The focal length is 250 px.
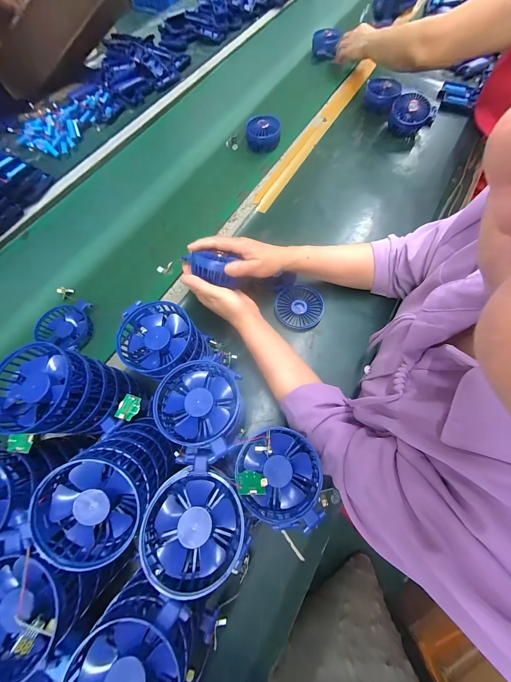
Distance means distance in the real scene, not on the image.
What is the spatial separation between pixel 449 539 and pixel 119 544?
25.7cm

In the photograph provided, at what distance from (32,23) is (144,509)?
1.189 m

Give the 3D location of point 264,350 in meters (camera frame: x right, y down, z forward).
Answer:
(0.014, 0.013, 0.356)

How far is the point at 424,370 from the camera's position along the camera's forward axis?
0.239 metres

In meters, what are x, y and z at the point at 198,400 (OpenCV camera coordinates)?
(-0.062, 0.064, 0.269)

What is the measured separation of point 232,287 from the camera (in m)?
0.444

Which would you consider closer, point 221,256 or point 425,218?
point 221,256

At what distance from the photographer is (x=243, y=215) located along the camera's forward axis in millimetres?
536

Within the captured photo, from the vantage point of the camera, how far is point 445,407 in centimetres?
18.9

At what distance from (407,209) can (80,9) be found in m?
1.004

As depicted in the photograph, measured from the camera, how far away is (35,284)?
1.756 ft

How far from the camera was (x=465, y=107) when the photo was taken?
0.650 m

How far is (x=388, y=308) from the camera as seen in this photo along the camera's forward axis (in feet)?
1.506

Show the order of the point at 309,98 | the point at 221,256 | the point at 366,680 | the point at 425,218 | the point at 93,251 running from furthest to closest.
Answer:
the point at 309,98 → the point at 366,680 → the point at 93,251 → the point at 425,218 → the point at 221,256

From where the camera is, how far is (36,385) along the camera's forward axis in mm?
249

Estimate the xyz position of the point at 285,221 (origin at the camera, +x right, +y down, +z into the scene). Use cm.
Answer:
(6.5, -25.9, 53.6)

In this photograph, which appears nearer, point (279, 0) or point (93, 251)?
point (93, 251)

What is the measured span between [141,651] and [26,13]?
1282mm

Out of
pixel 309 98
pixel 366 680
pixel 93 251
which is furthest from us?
pixel 309 98

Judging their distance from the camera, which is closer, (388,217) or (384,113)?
(388,217)

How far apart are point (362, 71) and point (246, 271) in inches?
31.03

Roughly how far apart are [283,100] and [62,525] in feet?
3.809

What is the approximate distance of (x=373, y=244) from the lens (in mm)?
424
